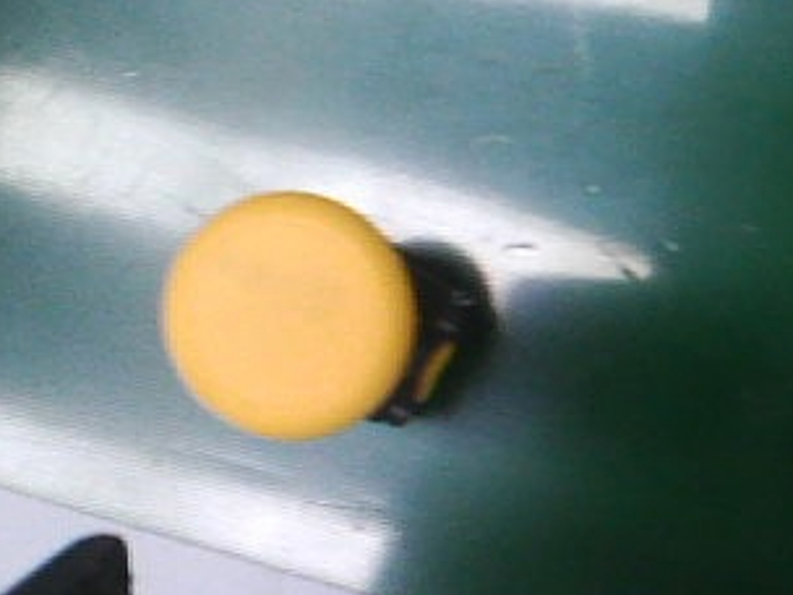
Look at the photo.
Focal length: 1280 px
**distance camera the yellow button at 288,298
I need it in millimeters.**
~184 mm.

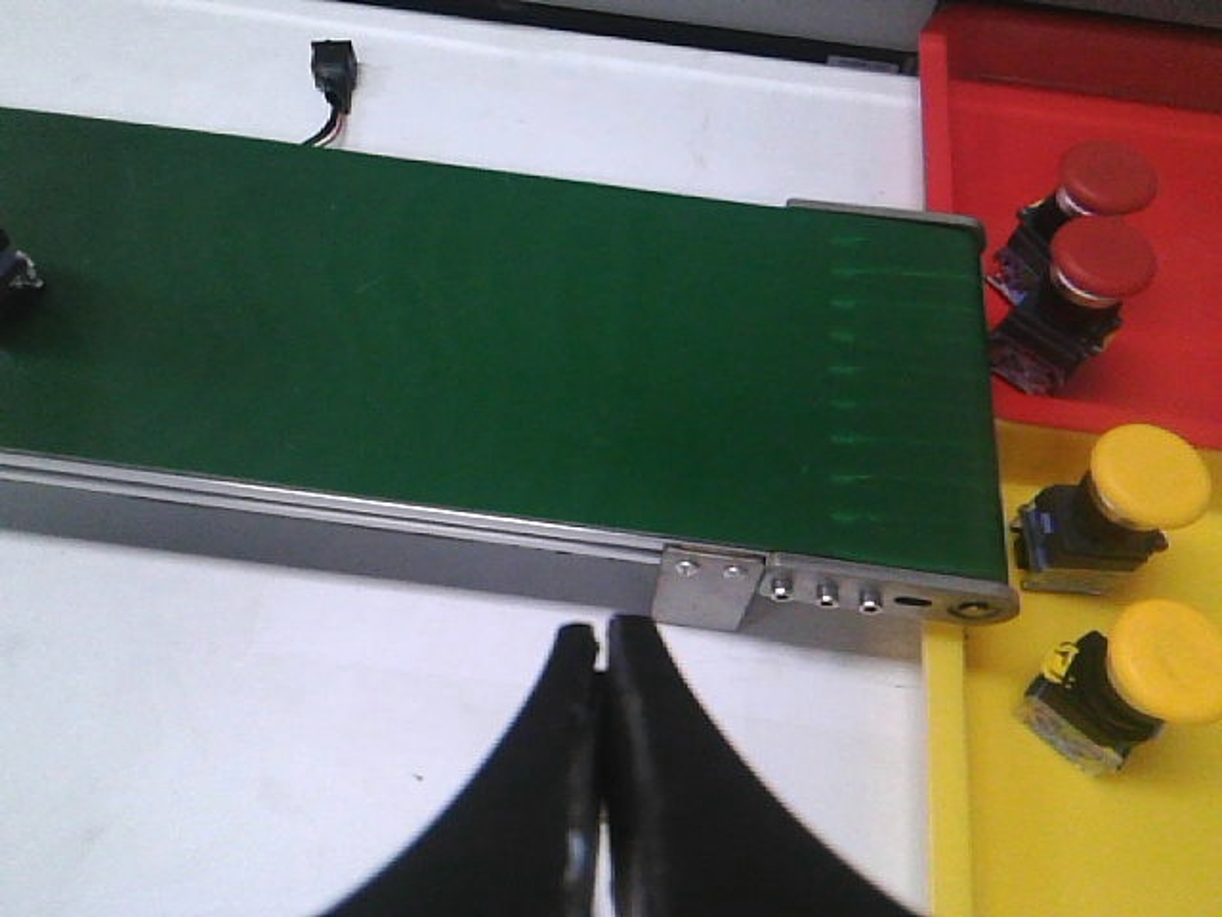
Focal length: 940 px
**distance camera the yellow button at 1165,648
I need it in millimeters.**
~282 mm.

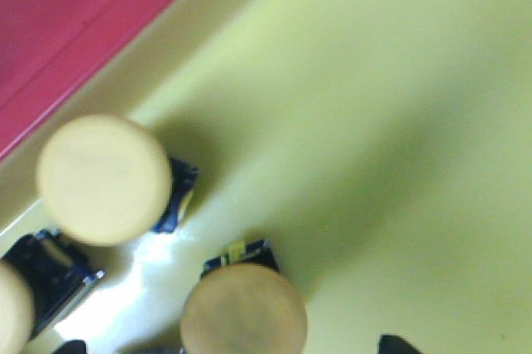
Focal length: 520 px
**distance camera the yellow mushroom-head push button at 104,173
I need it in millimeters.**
~154 mm.

